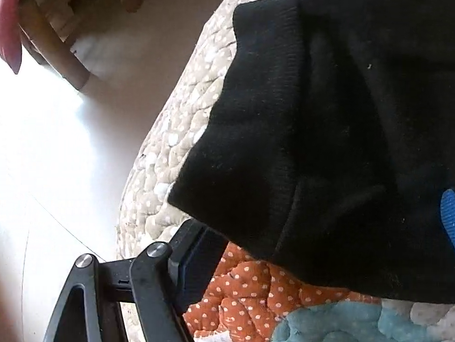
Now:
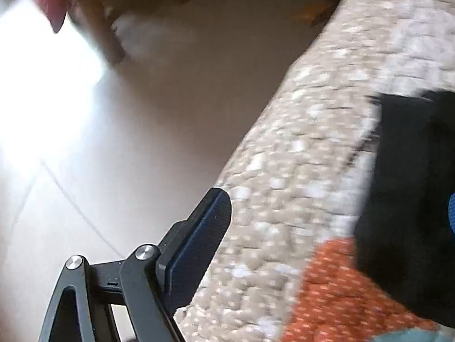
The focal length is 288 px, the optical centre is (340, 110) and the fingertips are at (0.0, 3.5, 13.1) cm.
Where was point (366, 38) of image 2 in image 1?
out of view
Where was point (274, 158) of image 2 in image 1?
[176, 115]
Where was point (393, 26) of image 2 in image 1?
out of view
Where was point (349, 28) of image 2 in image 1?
out of view
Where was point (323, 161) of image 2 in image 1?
[211, 102]
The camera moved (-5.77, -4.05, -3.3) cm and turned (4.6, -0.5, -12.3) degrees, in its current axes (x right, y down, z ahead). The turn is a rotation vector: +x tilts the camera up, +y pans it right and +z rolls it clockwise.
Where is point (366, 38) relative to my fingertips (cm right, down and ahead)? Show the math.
Match in image 1: out of view, so can't triangulate
Depth ≈ 24.3 cm
Right of the camera ≈ 2.3 cm
Down from the camera ≈ -6.2 cm
Offset = (right, down, depth) - fingertips = (2.3, -6.2, 24.3) - (0.0, 3.5, 13.1) = (2.3, -9.7, 11.2) cm
Between the fingers? no
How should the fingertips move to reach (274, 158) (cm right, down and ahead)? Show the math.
Match in image 1: (176, 115)
Lens distortion: too large to triangulate
Depth ≈ 19.9 cm
Right of the camera ≈ -4.7 cm
Down from the camera ≈ 3.4 cm
Offset = (right, down, depth) - fingertips = (-4.7, 3.4, 19.9) - (0.0, 3.5, 13.1) = (-4.7, -0.1, 6.8) cm
Between the fingers? no
